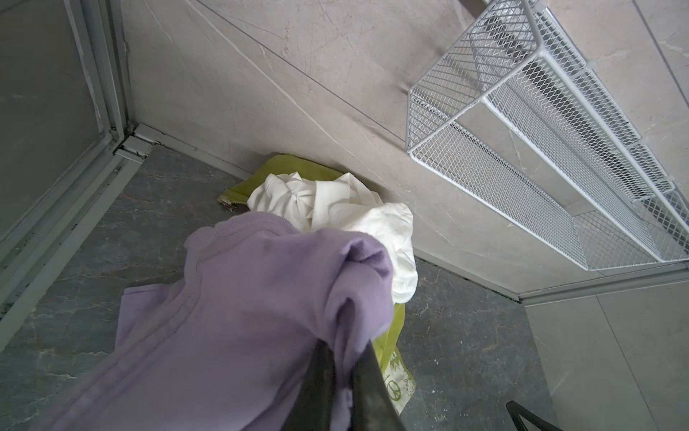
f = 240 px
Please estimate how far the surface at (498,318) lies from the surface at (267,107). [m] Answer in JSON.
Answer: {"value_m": 0.804}
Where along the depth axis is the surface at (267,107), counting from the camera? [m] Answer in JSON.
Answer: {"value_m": 0.372}
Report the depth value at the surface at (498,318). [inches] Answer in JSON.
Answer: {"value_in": 27.9}
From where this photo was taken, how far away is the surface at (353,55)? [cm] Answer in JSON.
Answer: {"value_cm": 30.5}
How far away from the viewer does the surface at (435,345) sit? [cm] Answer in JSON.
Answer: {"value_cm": 53.8}
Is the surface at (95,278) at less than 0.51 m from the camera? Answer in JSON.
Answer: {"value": true}
